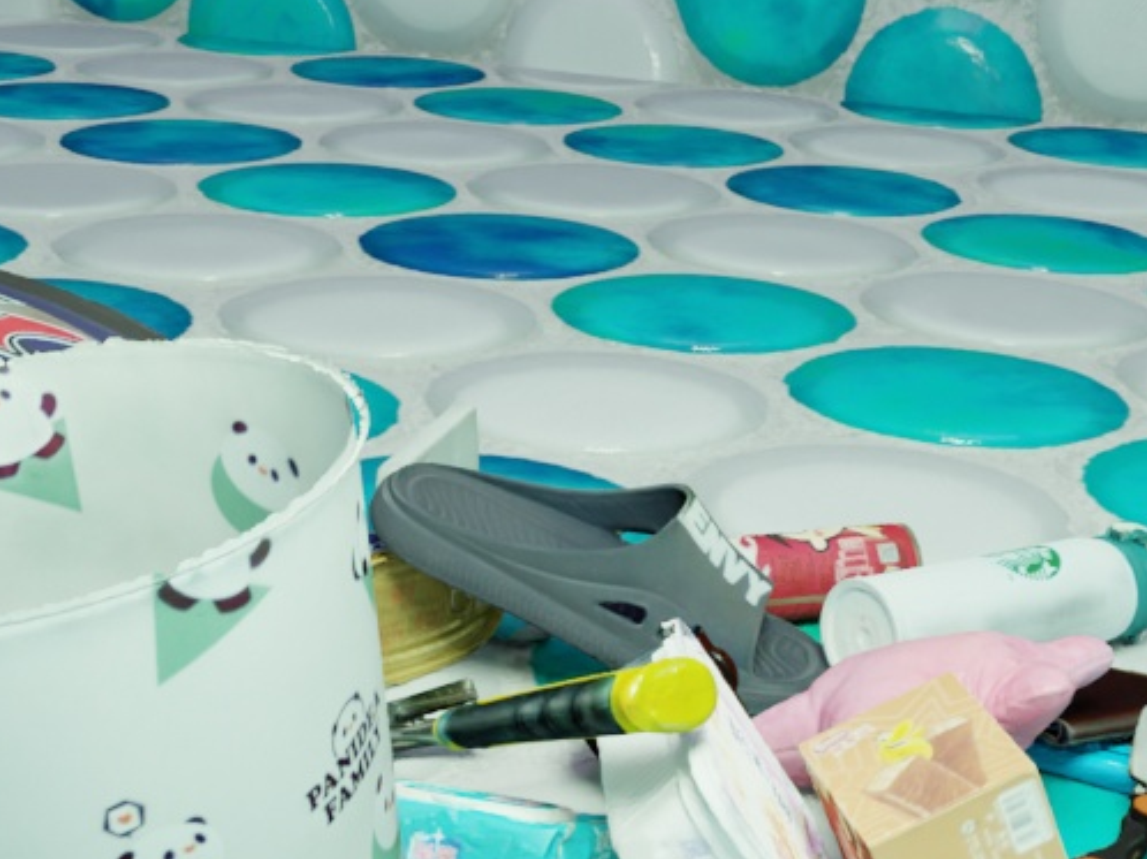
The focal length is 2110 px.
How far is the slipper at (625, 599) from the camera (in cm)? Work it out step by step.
Edges: (370, 509), (822, 651)
Real span across the line of sight ≈ 25.3 cm
Span in pixels = √((822 - 370)² + (651 - 509)²) = 474 px
Distance = focal length · real span / span in pixels = 2110 · 25.3 / 474 = 112.6 cm
